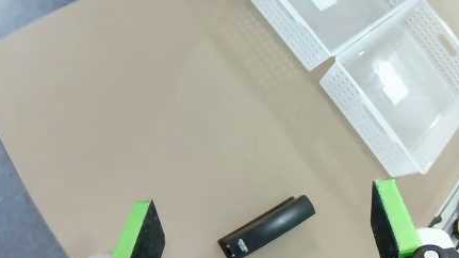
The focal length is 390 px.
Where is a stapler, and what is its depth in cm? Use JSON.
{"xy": [266, 227], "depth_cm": 43.7}
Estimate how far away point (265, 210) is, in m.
0.487
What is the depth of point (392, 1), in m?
0.707
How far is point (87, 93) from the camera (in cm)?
47.8
